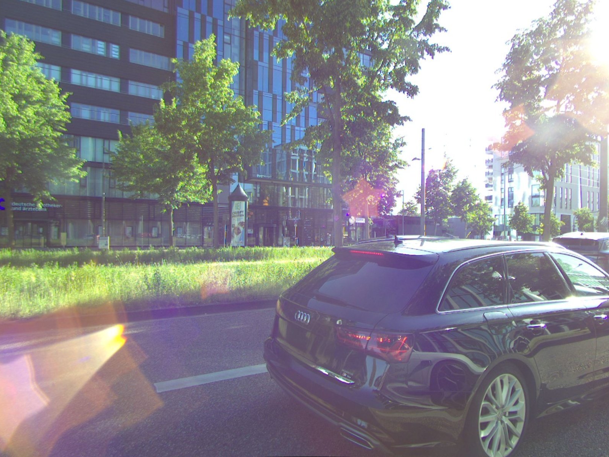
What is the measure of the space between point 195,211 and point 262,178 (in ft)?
30.4

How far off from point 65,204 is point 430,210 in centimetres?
4005

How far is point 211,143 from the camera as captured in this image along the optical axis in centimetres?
1876

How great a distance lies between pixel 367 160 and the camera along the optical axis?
917 inches

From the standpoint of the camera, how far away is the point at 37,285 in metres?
7.22

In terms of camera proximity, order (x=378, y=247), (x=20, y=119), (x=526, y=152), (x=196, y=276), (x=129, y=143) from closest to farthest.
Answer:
(x=378, y=247)
(x=196, y=276)
(x=526, y=152)
(x=20, y=119)
(x=129, y=143)

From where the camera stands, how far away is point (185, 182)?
31321 mm

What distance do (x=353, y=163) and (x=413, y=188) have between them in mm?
25661

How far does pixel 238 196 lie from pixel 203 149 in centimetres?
1117

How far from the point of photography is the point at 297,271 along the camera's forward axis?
117 inches

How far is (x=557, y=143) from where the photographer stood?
12986 mm

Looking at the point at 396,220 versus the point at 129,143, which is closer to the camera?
the point at 129,143

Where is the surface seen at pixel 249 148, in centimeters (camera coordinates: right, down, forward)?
(-314, -436, 2140)

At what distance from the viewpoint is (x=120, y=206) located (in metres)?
40.0

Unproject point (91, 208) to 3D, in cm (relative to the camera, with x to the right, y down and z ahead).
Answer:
(-2188, -193, 3869)

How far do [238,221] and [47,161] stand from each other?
43.4 feet

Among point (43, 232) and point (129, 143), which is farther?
point (43, 232)

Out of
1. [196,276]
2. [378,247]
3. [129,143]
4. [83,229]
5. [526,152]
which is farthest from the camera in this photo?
[83,229]

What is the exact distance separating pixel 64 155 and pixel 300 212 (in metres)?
28.3

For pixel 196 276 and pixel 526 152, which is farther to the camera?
pixel 526 152

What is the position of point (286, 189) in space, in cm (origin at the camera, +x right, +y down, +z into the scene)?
(-260, -557, 5578)

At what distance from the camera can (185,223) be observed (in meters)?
43.7

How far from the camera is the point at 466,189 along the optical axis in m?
28.4
